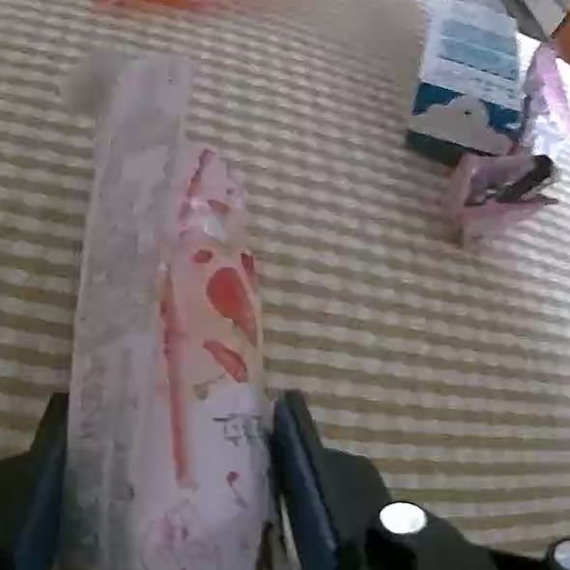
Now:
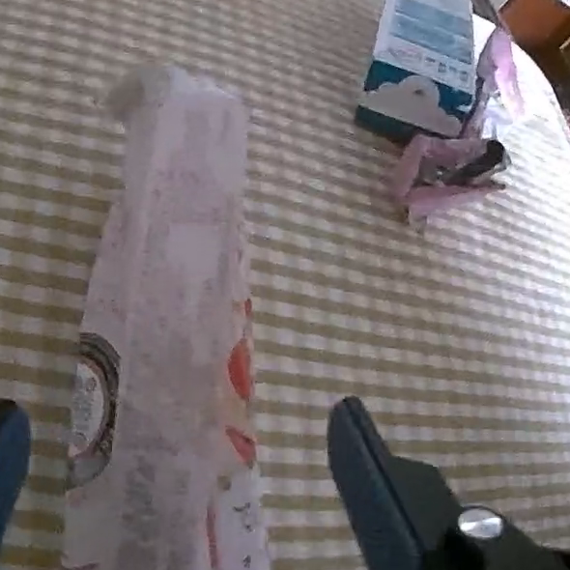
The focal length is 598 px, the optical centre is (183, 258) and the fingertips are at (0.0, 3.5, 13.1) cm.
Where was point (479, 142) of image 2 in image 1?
[528, 158]
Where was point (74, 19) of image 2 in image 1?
[125, 55]
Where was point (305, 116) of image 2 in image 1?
[357, 142]
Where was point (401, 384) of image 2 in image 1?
[459, 405]
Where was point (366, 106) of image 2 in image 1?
[416, 130]
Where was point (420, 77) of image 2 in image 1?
[468, 97]
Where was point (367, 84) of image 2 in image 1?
[416, 107]
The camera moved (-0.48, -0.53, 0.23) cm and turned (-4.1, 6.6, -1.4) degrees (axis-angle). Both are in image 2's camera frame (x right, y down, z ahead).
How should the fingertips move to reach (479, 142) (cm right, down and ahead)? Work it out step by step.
In image 1: (528, 158)
Lens distortion: too large to triangulate
Depth by eye ~ 21.2 cm
Right of the camera ~ 11.7 cm
Down from the camera ~ -4.6 cm
Offset = (right, down, depth) - fingertips = (11.7, -4.6, 21.2) - (0.0, 3.5, 13.1) = (11.7, -8.1, 8.1) cm
Would closing now pinch that exact spot? no
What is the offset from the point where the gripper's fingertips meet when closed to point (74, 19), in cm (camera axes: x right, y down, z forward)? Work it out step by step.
In image 1: (125, 55)
Lens distortion: too large to triangulate
Depth by eye ~ 23.3 cm
Right of the camera ~ -4.5 cm
Down from the camera ~ -10.0 cm
Offset = (right, down, depth) - fingertips = (-4.5, -10.0, 23.3) - (0.0, 3.5, 13.1) = (-4.5, -13.5, 10.2) cm
Would closing now pinch that exact spot? no
